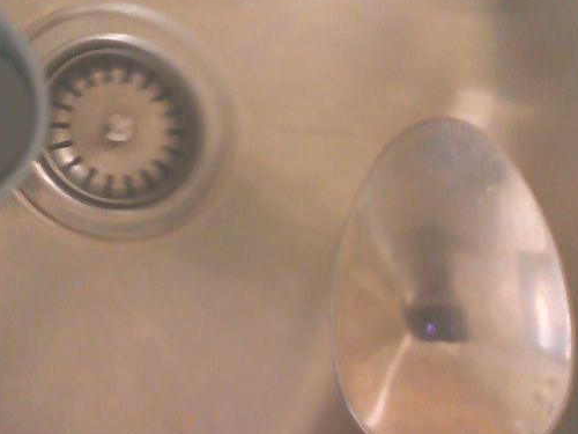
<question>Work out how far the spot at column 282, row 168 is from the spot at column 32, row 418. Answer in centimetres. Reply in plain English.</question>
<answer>The distance separating the spot at column 282, row 168 and the spot at column 32, row 418 is roughly 15.8 cm.</answer>
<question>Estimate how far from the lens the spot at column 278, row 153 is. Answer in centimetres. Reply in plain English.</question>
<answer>The spot at column 278, row 153 appears at a camera distance of 33.7 cm.</answer>
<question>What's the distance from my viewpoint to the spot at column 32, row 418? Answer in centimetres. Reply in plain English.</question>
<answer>The depth at the spot at column 32, row 418 is 30.4 cm.</answer>
